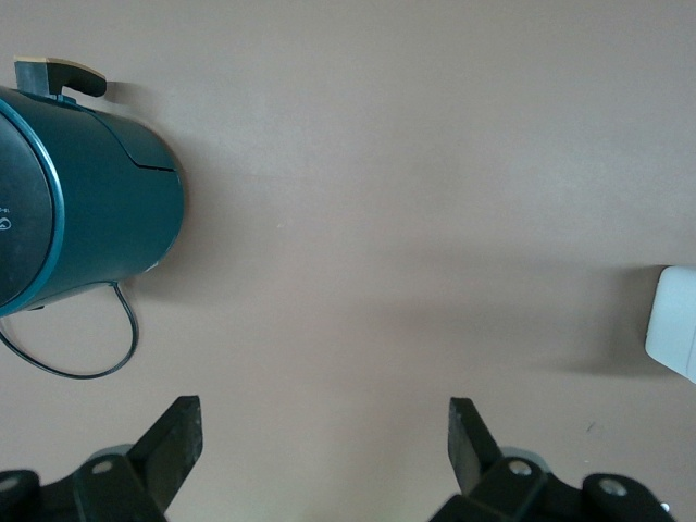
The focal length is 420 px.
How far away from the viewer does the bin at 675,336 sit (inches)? 21.8 inches
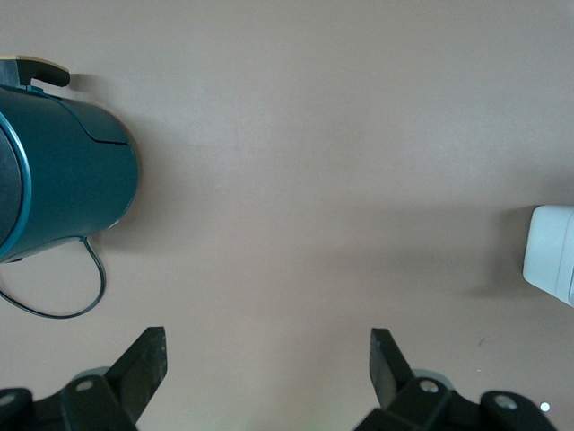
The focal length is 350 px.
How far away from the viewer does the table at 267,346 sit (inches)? 25.8 inches
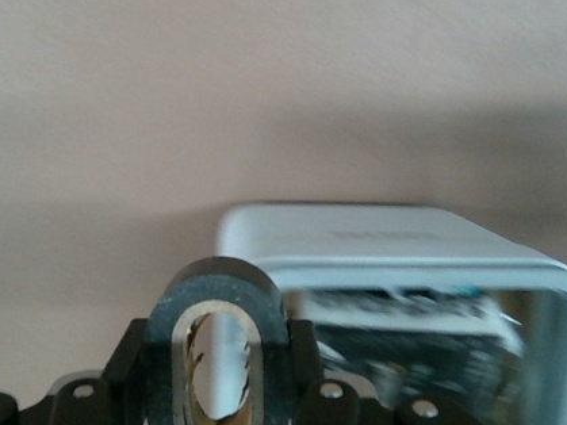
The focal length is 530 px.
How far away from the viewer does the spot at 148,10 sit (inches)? 10.6 inches
